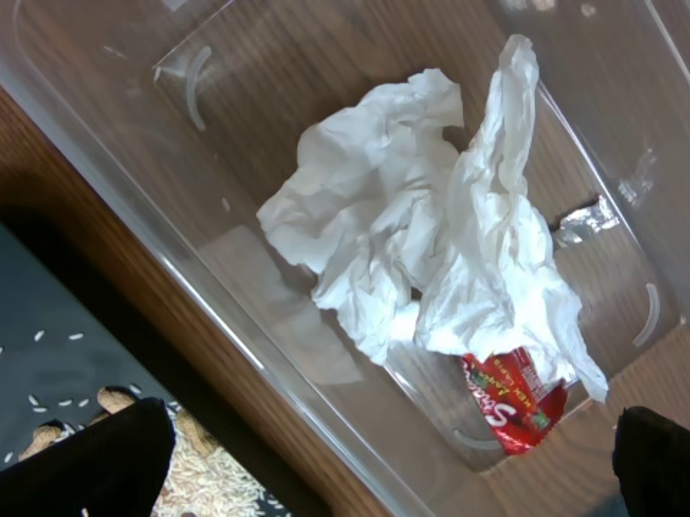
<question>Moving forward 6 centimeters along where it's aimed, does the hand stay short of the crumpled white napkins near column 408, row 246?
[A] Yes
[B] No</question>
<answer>A</answer>
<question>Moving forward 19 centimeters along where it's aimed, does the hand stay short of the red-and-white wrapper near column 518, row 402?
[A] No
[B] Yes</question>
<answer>A</answer>
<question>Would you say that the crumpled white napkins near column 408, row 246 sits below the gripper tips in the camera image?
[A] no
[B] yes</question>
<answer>A</answer>
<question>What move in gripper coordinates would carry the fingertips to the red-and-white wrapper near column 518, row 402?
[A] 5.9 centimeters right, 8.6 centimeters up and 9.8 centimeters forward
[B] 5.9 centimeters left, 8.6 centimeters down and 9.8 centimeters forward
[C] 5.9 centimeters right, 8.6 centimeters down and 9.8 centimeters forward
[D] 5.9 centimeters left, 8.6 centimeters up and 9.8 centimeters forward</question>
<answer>C</answer>
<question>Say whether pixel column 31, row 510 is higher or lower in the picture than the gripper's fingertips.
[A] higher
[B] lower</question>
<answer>B</answer>
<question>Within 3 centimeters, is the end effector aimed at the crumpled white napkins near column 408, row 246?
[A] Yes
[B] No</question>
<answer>A</answer>
